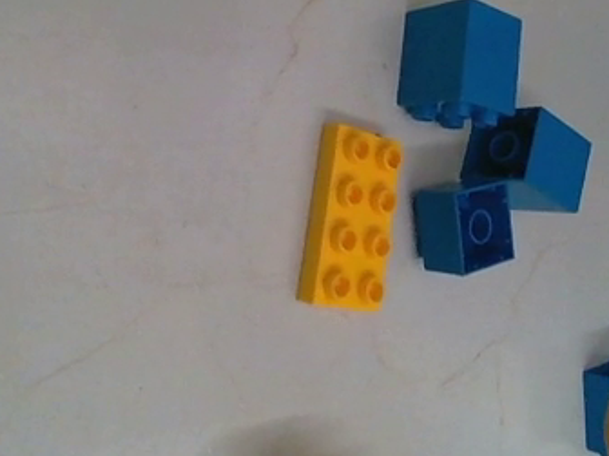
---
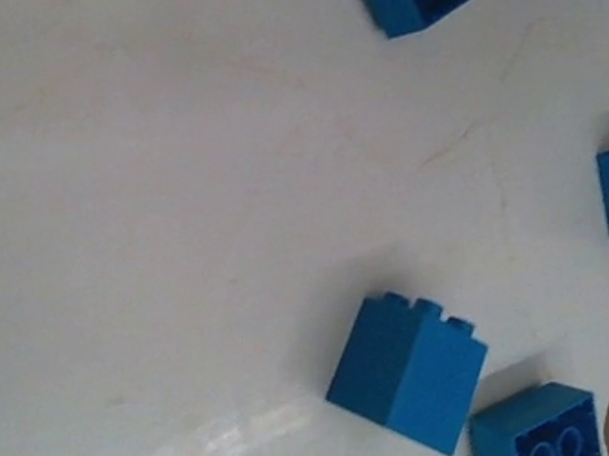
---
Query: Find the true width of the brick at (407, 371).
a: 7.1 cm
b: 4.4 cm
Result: b
